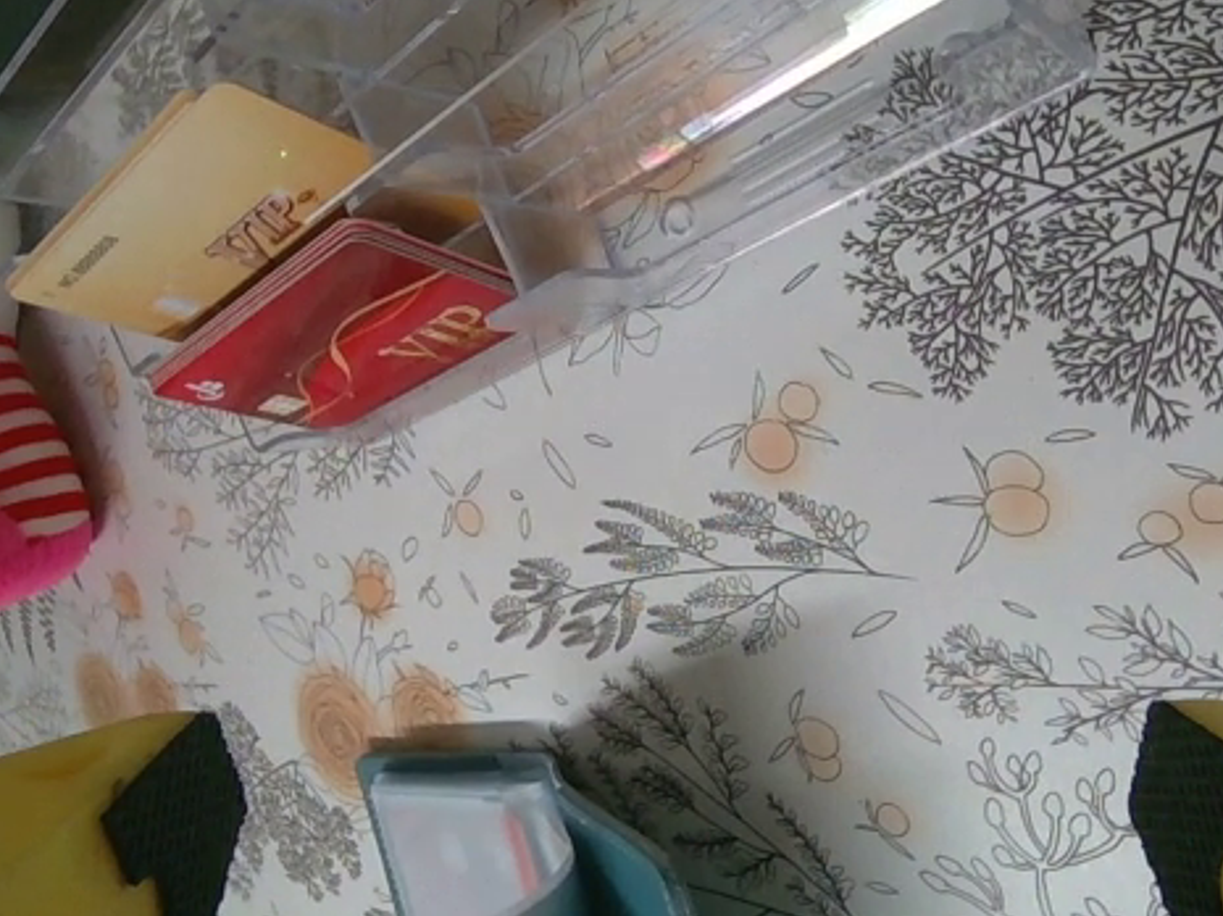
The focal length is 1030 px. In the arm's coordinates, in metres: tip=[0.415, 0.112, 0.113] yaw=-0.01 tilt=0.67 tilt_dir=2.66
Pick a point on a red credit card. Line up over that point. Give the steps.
Red credit card: pixel (372, 309)
Where the gripper would land: (1023, 494)
Error right in the picture ≈ -0.110 m
Error up in the picture ≈ 0.031 m
Picture right, in the arm's axes = (cos(yaw), sin(yaw)) = (cos(-0.01), sin(-0.01)) = (1.000, -0.010)
Picture up, in the arm's axes = (-sin(yaw), cos(yaw)) = (0.010, 1.000)
Move = error right × picture right + error up × picture up = -0.110 × (1.000, -0.010) + 0.031 × (0.010, 1.000) = (-0.110, 0.032) m
Target = tip + move = (0.415, 0.112) + (-0.110, 0.032) = (0.305, 0.144) m
Distance to move = √((-0.110)² + 0.032²) = 0.115 m
Lined up already (within 0.02 m)? 0.115 ≥ 0.02, so no
